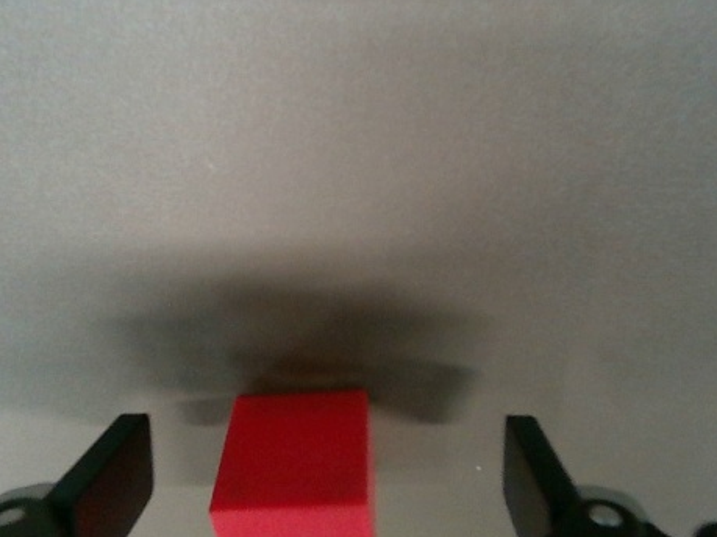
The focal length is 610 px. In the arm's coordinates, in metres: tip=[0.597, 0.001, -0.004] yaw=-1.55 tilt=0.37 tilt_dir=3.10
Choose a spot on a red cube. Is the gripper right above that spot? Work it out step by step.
Red cube: pixel (296, 489)
Spot straight below the gripper: (329, 454)
Offset right in the picture ≈ -0.004 m
Offset up in the picture ≈ 0.024 m, after correcting for the viewing angle (in raw pixels, the point is below the landing spot)
Picture right, in the arm's axes = (cos(yaw), sin(yaw)) = (cos(-1.55), sin(-1.55)) = (0.021, -1.000)
Picture up, in the arm's axes = (-sin(yaw), cos(yaw)) = (1.000, 0.021)
Move = offset right * picture right + offset up * picture up = -0.004 * (0.021, -1.000) + 0.024 * (1.000, 0.021) = (0.024, 0.005) m
Goal = tip + move = (0.597, 0.001) + (0.024, 0.005) = (0.621, 0.006) m
Distance to move = sqrt(0.024^2 + 0.005^2) = 0.025 m
Lined up (within 0.02 m)? 0.025 >= 0.02, so no
